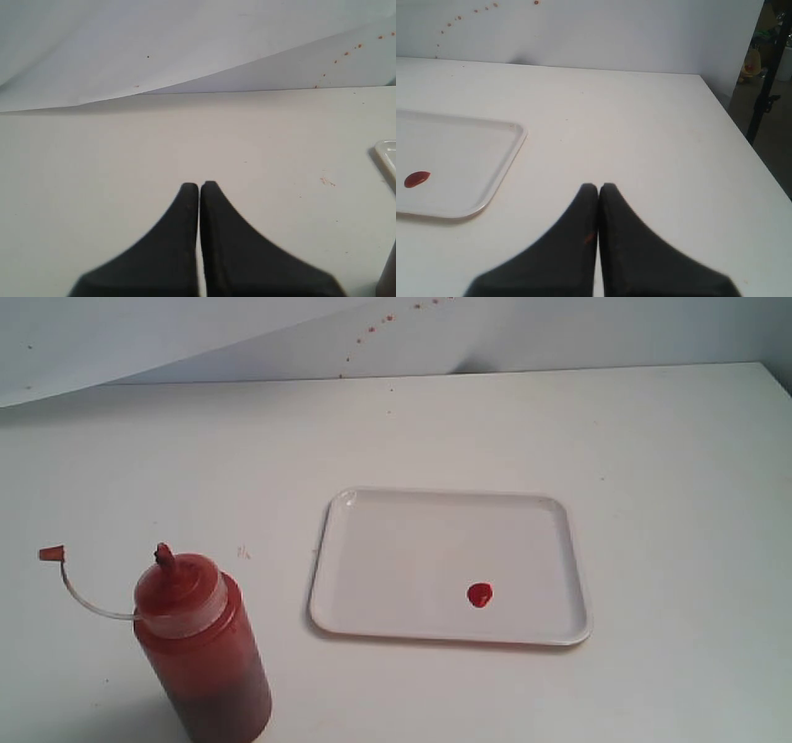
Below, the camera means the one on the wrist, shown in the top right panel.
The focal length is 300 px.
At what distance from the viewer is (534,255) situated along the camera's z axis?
6.6cm

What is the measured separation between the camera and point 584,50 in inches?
26.84

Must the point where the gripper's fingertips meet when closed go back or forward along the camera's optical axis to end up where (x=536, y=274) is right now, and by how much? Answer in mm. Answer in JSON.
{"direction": "back", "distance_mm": 63}

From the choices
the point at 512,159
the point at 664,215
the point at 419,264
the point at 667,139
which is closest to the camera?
the point at 419,264

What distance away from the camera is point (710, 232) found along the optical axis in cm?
32.8

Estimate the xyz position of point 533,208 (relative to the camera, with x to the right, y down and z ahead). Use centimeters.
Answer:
(-6.6, 8.0, 33.7)

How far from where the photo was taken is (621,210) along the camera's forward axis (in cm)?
9.3

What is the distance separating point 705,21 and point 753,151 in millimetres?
312

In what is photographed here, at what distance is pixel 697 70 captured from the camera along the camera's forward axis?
0.703m

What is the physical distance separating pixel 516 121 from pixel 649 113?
231 mm

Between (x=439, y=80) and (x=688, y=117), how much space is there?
477mm

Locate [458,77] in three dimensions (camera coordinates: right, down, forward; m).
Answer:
(-0.271, -0.118, 0.617)

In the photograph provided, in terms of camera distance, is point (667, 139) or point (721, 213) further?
point (667, 139)

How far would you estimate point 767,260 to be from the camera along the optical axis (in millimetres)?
302

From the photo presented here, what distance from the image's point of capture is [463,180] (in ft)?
1.205

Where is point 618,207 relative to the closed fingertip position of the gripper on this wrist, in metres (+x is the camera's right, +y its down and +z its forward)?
(0.006, -0.012, -0.025)

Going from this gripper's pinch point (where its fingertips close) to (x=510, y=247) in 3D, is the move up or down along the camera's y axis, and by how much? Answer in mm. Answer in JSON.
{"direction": "down", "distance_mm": 73}

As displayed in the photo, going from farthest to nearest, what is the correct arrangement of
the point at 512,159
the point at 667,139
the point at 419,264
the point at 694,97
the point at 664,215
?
the point at 694,97 > the point at 667,139 > the point at 512,159 > the point at 664,215 > the point at 419,264

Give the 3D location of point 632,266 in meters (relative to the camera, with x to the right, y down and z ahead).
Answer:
(0.008, 0.026, 0.061)

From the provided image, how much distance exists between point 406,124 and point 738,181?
0.479 m

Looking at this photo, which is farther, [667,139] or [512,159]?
[667,139]

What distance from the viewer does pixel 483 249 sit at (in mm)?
291

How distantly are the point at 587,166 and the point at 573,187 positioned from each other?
0.147ft

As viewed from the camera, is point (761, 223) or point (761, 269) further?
point (761, 223)

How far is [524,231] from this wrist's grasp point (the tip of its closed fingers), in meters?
0.214

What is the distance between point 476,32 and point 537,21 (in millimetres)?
134

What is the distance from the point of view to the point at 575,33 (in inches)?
25.98
